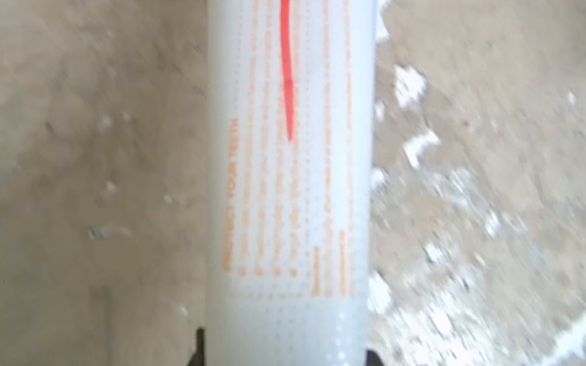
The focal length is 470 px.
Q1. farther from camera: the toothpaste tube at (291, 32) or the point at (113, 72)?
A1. The point at (113, 72)

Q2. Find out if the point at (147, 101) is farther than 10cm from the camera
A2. Yep

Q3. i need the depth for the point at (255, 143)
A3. 8.7cm

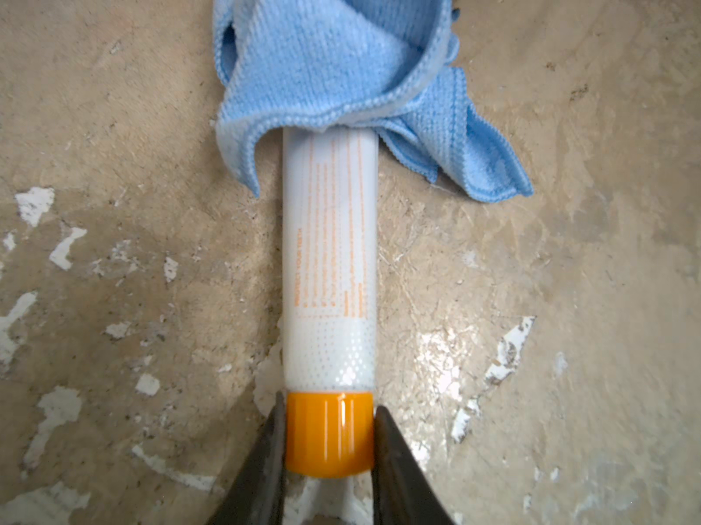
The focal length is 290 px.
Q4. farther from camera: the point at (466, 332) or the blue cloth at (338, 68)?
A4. The point at (466, 332)

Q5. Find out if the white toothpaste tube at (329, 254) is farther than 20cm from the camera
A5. Nope

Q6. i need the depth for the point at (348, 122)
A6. 10.4cm

